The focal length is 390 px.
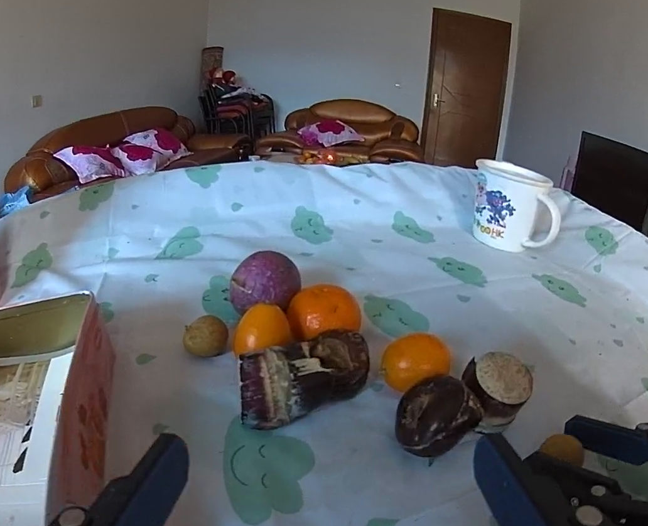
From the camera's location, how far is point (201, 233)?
402 millimetres

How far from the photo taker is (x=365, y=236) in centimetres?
42.6

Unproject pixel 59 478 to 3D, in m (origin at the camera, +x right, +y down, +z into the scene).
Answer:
(-0.100, 0.074, 0.101)

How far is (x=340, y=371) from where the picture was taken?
0.20 metres

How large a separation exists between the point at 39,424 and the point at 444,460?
0.23 m

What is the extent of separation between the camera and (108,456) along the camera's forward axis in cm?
15.6

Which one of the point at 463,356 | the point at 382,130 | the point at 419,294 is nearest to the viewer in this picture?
the point at 463,356

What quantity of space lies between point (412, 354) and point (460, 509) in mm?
87

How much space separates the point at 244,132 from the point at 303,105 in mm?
791

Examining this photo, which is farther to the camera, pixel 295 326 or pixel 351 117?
pixel 351 117

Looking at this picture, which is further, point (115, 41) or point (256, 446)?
point (115, 41)

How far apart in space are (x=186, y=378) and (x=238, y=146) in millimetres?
3443

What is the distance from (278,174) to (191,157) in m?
2.73

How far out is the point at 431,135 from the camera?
4.07 metres

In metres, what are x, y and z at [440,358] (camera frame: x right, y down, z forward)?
(0.064, 0.051, 0.200)

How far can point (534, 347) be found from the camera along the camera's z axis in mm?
254

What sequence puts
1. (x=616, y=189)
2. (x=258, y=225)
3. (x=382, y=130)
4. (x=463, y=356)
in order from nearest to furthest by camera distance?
(x=463, y=356)
(x=258, y=225)
(x=616, y=189)
(x=382, y=130)

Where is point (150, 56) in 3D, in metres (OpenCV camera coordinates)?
(-1.676, -2.123, 3.131)

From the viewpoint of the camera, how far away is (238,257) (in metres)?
0.36

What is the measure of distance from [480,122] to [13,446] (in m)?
4.56

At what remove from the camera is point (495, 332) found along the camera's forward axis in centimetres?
27.0

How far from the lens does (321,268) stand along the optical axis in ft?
1.14

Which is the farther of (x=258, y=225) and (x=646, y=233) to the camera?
(x=646, y=233)
